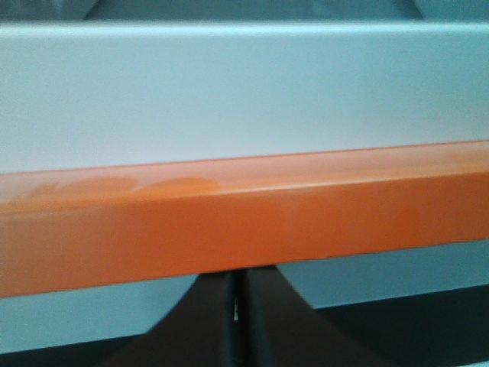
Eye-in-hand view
**To get the tool pointing straight at the orange bar at (244,228), which way do I go and by how much in cm?**
right 0.1 centimetres; up 2.7 centimetres

**How far is the orange bar at (244,228) from where the picture was taken in cm?**
8.8 centimetres

